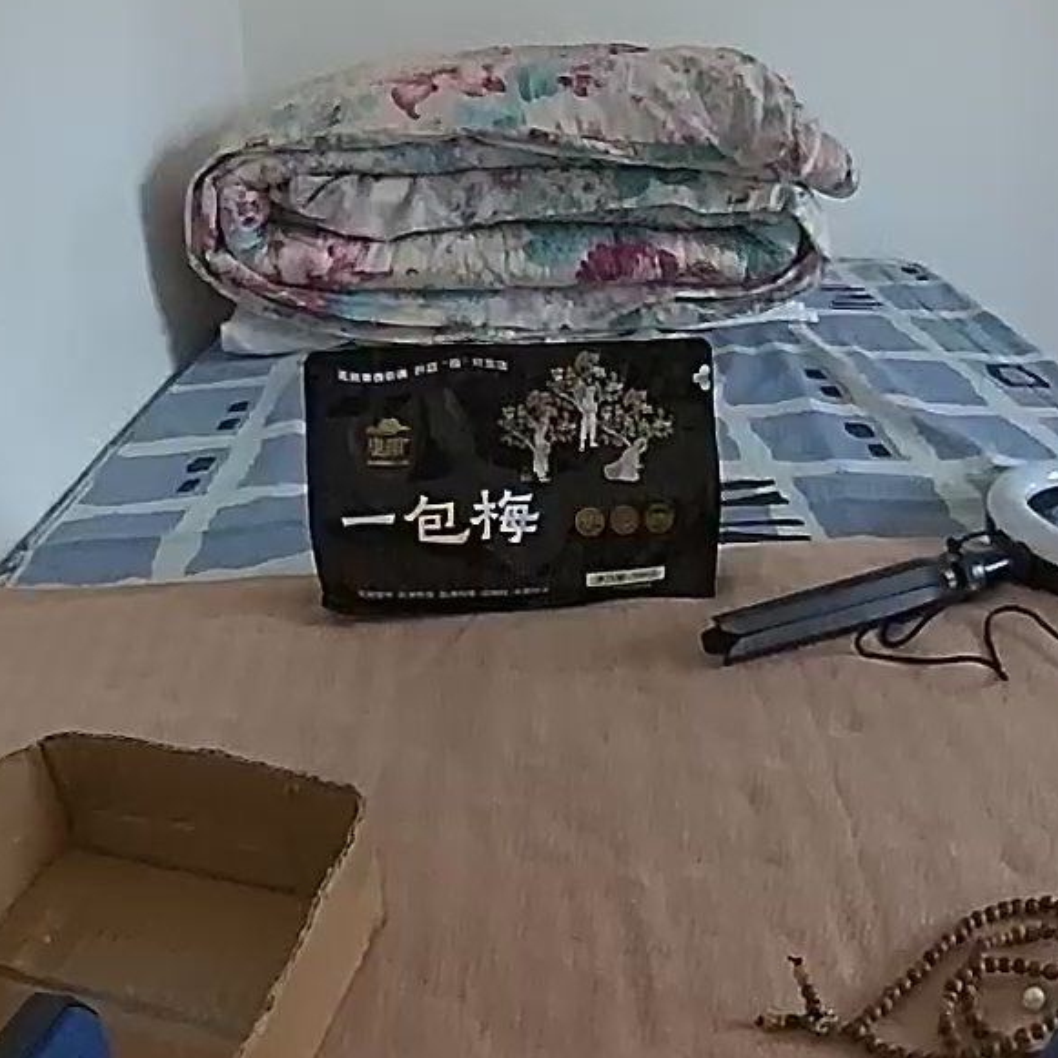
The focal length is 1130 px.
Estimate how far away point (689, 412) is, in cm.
63.2
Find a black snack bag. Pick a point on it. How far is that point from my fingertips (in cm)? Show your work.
Where the fingertips would meet: at (559, 983), depth ≈ 13.1 cm
Black snack bag: at (483, 476), depth ≈ 63.0 cm
Ahead = object depth − fingertip depth = 63.0 − 13.1 = 49.9 cm
Right of the fingertips ≈ -4.4 cm
Down from the fingertips ≈ -15.6 cm
Straight-line distance = √(ahead² + right² + down²) = √(49.9² + (-4.4)² + (-15.6)²) = 52.5 cm
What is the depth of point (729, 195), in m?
1.151
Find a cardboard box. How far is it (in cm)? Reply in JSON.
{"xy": [199, 895], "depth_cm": 44.9}
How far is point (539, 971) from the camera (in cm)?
42.1
